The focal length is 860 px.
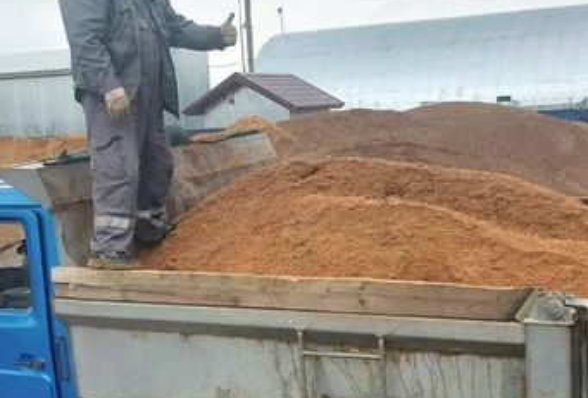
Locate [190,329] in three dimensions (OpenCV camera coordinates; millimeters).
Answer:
(-460, 584, 3813)

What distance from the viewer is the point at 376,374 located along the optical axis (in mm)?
3406

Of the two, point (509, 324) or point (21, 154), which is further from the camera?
point (21, 154)

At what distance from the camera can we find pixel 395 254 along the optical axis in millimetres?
3848

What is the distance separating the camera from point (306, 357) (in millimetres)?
3527

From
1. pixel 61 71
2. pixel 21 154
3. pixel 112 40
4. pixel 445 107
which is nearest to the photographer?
pixel 112 40

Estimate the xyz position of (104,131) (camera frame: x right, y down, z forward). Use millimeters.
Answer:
(-997, -349, 4605)

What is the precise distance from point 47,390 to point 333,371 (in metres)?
1.70

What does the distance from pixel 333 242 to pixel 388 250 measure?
304mm

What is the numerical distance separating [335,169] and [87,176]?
4.72 ft

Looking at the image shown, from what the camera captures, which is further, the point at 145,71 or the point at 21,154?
the point at 21,154

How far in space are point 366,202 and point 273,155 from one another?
1853mm

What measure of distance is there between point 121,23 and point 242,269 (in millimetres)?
1631

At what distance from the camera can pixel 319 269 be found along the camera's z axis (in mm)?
3900

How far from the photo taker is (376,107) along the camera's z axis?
31.0 m

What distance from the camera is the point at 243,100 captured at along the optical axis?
75.5 ft

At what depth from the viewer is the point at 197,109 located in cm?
2365

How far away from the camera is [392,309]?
3.36m

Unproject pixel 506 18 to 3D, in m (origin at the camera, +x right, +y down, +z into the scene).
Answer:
(8.11, -6.87, 33.63)

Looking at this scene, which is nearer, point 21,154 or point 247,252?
point 247,252

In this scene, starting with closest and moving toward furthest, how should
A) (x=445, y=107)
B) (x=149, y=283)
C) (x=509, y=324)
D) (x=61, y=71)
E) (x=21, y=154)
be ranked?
(x=509, y=324) < (x=149, y=283) < (x=445, y=107) < (x=21, y=154) < (x=61, y=71)

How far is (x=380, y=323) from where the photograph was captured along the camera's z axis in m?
3.37

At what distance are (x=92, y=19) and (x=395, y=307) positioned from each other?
2.35 meters
